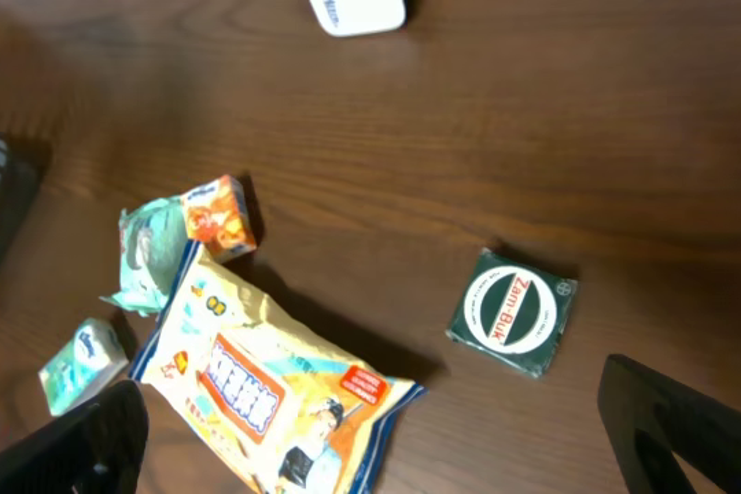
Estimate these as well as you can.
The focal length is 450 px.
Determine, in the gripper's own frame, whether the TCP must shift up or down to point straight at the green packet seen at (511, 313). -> Move down.
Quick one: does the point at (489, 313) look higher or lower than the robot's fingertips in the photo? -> The point at (489, 313) is higher in the photo.
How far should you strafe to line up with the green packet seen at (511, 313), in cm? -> My estimate is 9.4 centimeters to the right.
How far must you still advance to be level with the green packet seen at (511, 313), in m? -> 0.165 meters more.
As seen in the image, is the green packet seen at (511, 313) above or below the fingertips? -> The green packet seen at (511, 313) appears above the fingertips in the image.
